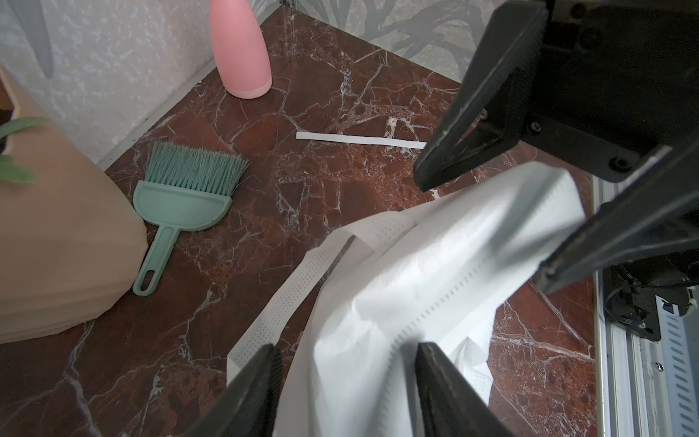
Pointing the fingers straight at the white paper strip located at column 360, row 139 calls for a shift of 21 mm to the right and 10 mm up.
Moving straight along its axis, the tool tip reaches the level of the green hand brush located at column 181, row 197 after 244 mm.
Counting only the direction the gripper points, the white paper strip located at column 360, row 139 is ahead of the jaw tips by 370 mm.
The green hand brush located at column 181, row 197 is positioned to the gripper's left.
